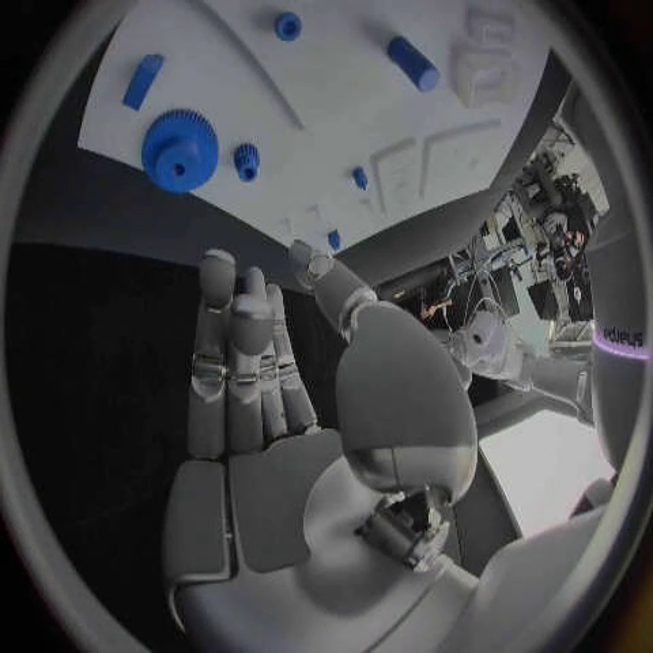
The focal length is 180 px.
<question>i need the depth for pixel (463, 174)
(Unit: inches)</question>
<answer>Somewhere near 7.6 in.</answer>
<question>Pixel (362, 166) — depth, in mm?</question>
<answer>It's 175 mm away.</answer>
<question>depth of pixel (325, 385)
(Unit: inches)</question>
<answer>Somewhere near 49.1 in.</answer>
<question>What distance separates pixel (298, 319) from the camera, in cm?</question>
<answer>That's 112.8 cm.</answer>
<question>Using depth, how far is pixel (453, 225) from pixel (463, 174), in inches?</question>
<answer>Somewhere around 8.1 in.</answer>
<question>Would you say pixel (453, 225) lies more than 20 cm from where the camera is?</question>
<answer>Yes</answer>
